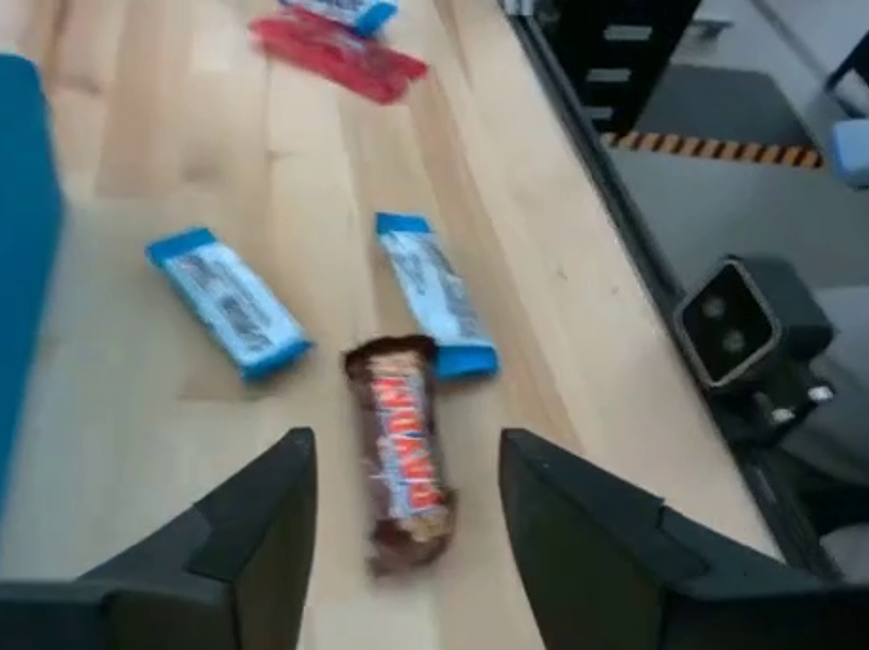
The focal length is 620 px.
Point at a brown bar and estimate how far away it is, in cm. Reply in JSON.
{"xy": [401, 451], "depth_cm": 21.7}
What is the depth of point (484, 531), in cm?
23.1
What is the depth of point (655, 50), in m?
0.601
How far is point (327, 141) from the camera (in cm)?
35.3
